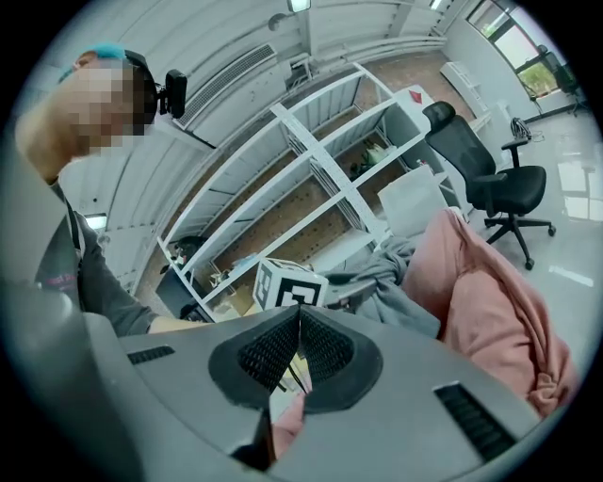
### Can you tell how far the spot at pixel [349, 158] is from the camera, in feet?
~5 feet.

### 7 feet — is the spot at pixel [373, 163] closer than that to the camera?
Yes.

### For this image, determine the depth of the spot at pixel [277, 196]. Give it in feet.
~5 feet.

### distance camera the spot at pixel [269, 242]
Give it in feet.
~6 feet.

